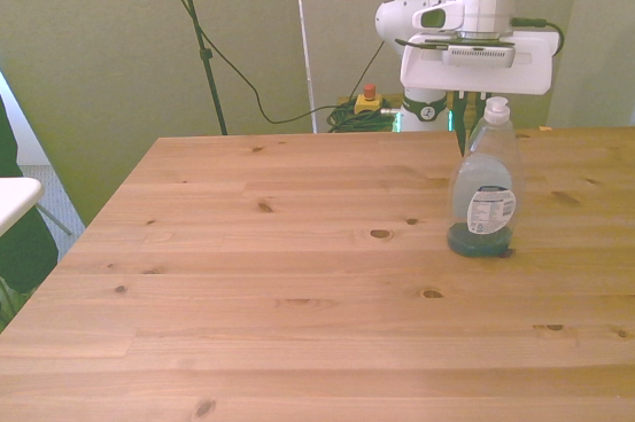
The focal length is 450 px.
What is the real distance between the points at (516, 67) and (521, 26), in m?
0.051
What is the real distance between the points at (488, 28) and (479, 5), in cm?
3.0
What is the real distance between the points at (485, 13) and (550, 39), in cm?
10.1
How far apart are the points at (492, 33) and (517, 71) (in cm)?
6.1
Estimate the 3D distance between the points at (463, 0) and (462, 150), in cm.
20.7
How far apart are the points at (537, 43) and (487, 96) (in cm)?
9.2
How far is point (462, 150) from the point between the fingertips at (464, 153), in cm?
1.4
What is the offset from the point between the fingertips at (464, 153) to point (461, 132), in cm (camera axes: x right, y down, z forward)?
-1.0, -2.9, -2.1
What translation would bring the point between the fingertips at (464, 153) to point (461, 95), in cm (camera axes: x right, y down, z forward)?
-1.4, -7.8, -4.0
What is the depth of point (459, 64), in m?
0.601
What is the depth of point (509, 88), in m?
0.600
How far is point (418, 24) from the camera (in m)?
0.579
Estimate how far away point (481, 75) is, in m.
0.600
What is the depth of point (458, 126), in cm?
63.9
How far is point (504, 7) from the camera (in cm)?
55.0
